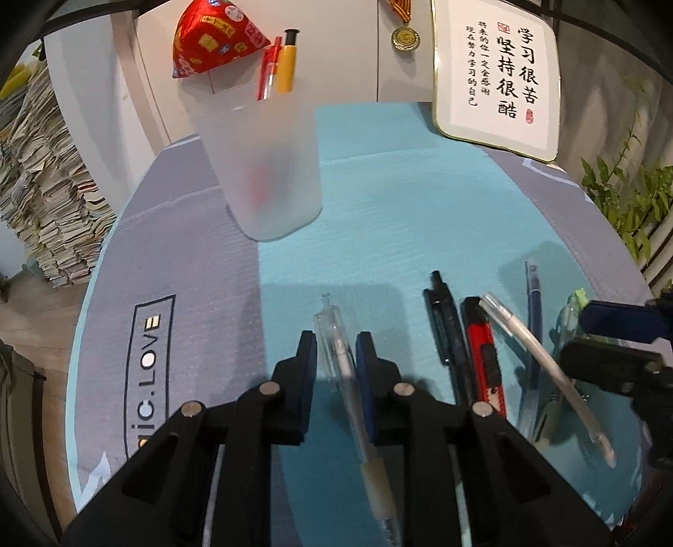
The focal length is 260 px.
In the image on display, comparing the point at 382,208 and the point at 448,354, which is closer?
the point at 448,354

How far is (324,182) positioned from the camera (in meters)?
0.209

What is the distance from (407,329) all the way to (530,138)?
316 millimetres

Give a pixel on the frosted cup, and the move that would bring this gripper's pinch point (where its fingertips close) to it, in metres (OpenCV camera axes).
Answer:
(261, 168), offset (-0.042, -0.093, -0.002)

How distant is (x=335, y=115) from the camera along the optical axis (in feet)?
1.004

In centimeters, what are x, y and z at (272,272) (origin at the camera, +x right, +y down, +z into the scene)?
(-4.1, -0.2, 15.8)

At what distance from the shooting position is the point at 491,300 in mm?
125

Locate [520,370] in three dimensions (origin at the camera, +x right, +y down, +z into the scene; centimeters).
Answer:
(10.3, 5.4, 11.1)

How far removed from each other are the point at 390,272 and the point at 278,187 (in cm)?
8.5

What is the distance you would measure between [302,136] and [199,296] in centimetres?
11.7

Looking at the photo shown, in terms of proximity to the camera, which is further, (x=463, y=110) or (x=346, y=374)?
(x=463, y=110)

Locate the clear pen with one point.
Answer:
(342, 370)

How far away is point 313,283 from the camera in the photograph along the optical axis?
0.499 feet

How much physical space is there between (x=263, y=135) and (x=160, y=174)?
0.239 metres

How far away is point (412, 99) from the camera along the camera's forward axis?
0.510 m

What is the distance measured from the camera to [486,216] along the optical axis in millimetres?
181

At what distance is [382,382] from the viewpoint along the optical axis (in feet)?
0.272

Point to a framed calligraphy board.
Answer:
(500, 75)

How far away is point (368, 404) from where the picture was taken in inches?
2.98

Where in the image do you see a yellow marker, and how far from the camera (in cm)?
(287,63), 11.9 cm
